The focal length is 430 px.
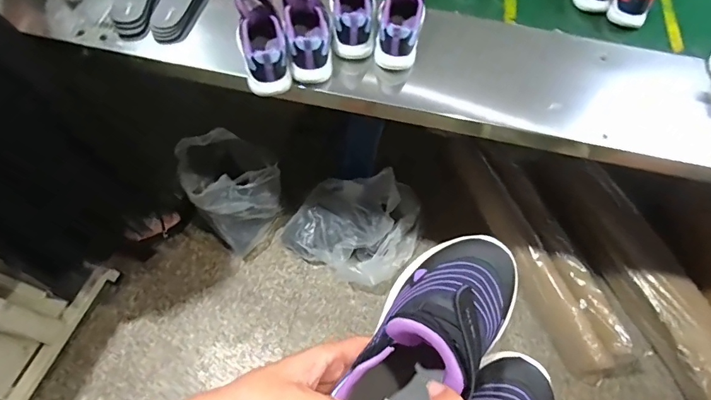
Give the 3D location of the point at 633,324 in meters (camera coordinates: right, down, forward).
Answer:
(0.851, 0.380, 1.295)

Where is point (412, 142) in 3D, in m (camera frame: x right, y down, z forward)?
(0.194, -0.194, 1.429)

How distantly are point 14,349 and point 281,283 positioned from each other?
668 millimetres

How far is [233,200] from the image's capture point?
1214 mm

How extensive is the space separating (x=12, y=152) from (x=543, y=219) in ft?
4.438

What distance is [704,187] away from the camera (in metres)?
1.170

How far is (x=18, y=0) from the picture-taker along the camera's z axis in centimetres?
91.2

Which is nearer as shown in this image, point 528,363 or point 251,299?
point 528,363

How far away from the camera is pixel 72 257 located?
3.744 feet

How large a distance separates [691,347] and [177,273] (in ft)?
4.948

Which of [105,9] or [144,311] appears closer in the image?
[105,9]

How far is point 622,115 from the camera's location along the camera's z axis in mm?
879

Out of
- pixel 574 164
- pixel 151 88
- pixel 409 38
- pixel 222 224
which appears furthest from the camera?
pixel 574 164

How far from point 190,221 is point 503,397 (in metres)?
1.260

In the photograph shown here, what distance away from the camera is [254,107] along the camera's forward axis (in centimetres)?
128.8

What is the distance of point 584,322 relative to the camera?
1.154 metres

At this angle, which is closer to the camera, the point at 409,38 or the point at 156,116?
the point at 409,38

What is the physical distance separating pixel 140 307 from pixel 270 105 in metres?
0.713

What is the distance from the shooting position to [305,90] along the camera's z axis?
0.748 m

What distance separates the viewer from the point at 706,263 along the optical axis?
1218 millimetres

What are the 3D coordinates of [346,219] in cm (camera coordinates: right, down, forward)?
(-2.7, 5.9, 131.4)

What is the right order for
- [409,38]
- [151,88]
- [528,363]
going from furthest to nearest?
1. [151,88]
2. [409,38]
3. [528,363]

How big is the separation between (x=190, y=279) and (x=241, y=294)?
0.560 ft
